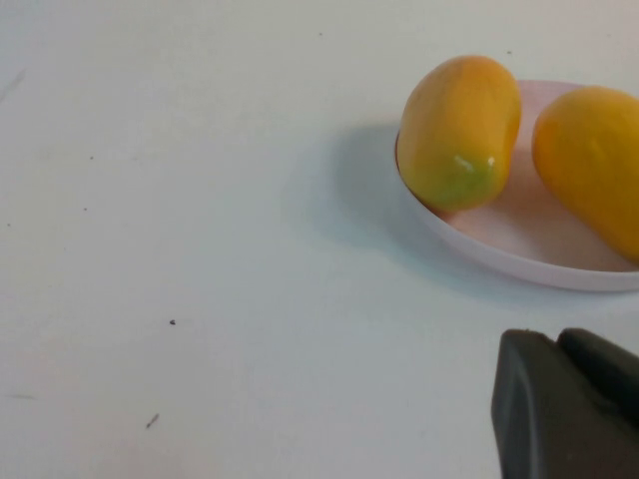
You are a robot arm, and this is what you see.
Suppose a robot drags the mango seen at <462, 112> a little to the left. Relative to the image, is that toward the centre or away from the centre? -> toward the centre
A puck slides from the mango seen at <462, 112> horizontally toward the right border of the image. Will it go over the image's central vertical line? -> no
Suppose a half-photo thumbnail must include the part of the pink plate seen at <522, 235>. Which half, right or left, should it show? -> right
